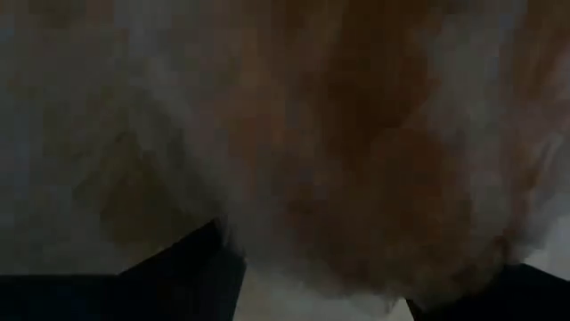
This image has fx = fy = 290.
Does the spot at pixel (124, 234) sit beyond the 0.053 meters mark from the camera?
yes
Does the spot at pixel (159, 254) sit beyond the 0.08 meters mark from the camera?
no
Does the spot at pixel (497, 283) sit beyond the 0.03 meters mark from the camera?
yes
